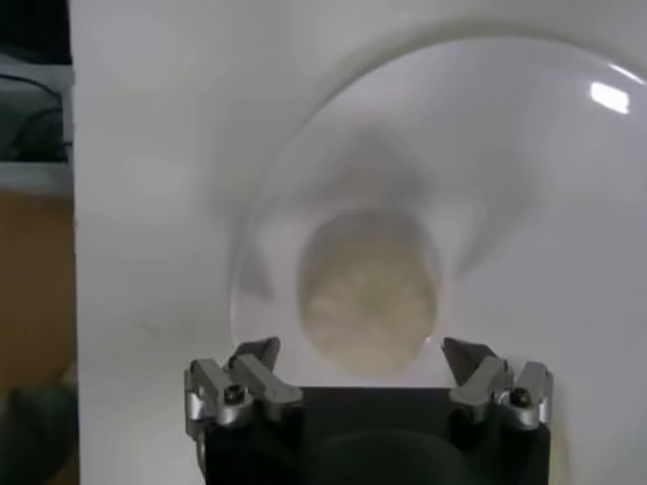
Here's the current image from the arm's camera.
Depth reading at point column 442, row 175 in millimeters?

252

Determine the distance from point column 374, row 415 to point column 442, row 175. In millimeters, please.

153

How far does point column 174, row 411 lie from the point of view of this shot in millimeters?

268

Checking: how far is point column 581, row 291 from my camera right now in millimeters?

255

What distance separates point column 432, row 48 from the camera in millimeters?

231

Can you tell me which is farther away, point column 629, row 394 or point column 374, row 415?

point column 629, row 394

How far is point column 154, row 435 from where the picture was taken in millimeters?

269

